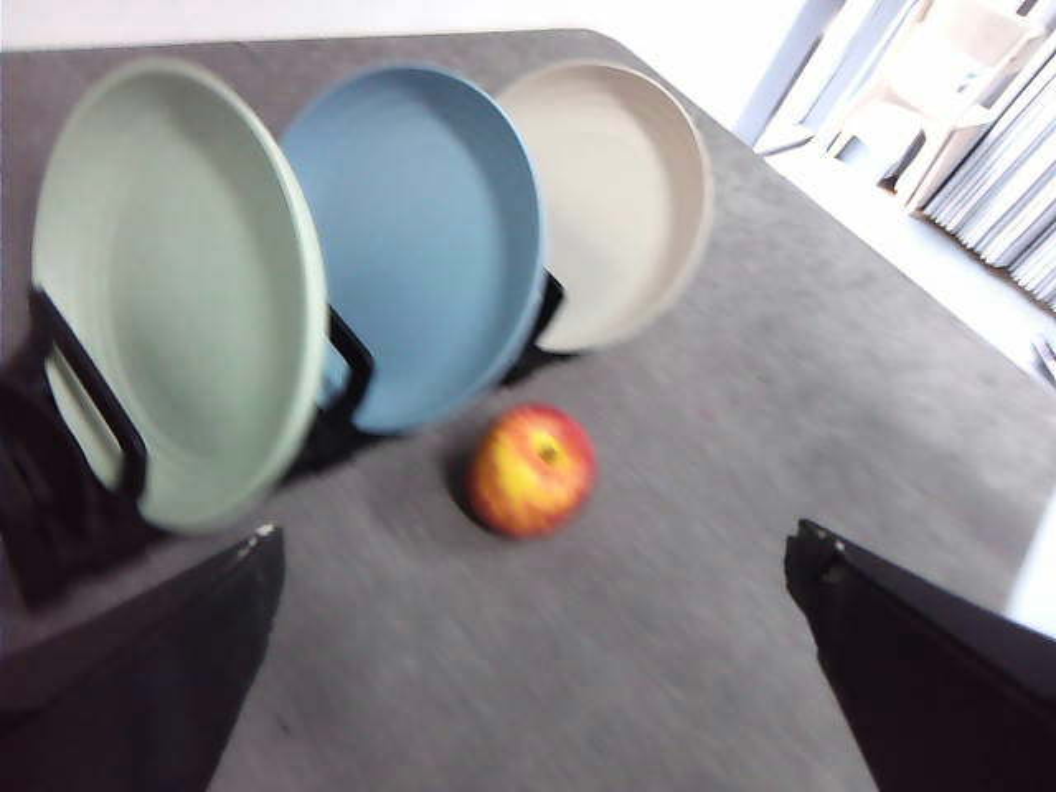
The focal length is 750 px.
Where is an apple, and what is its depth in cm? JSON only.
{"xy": [532, 472], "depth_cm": 41.0}
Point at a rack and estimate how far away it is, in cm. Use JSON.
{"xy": [68, 472], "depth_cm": 35.7}
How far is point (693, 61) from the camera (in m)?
1.326
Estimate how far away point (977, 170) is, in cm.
296.8
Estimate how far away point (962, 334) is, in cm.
83.9
